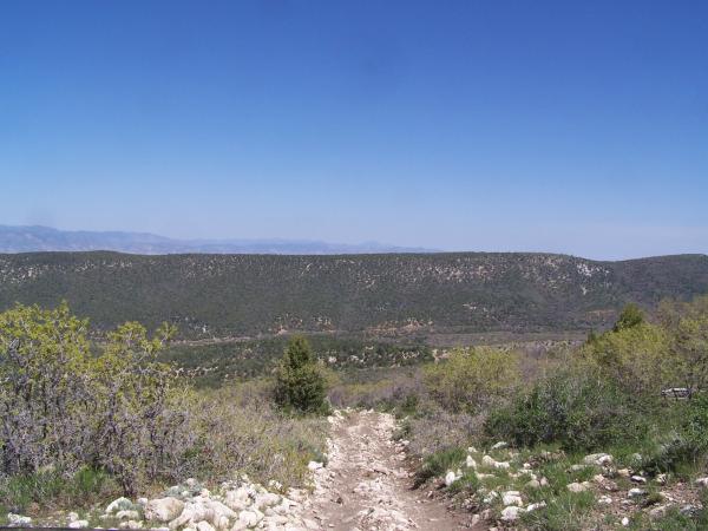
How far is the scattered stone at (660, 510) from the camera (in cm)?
650.4
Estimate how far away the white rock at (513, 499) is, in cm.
792.6
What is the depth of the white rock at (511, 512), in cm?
743.0
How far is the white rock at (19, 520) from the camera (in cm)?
633.6
